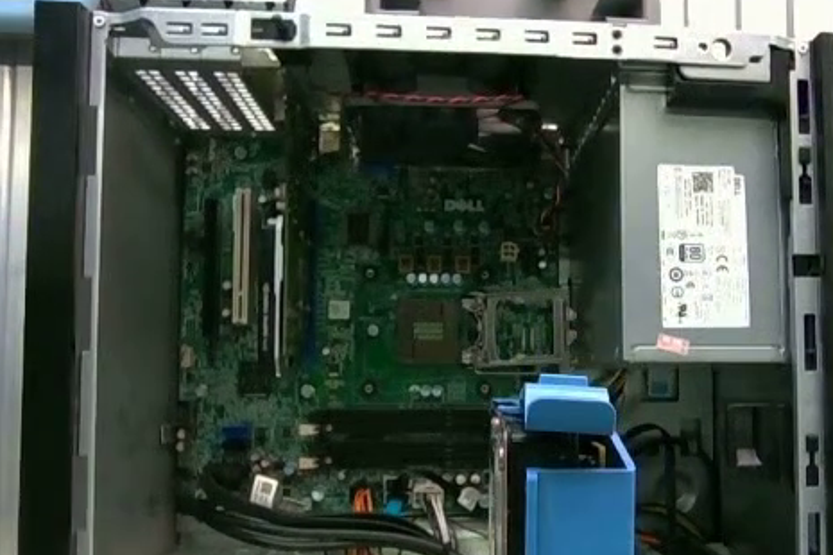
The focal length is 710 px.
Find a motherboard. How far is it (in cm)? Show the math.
Pixel: (366, 299)
Edge pixels: (180, 320), (571, 329)
Span in the image = √((571 − 180)² + (329 − 320)²) = 391 px
Real span ≈ 24.8 cm
Distance from the camera = focal length × real span ÷ span in the image = 710 × 24.8 ÷ 391 = 45.0 cm
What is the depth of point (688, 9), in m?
0.507
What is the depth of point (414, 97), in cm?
32.1
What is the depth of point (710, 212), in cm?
33.6
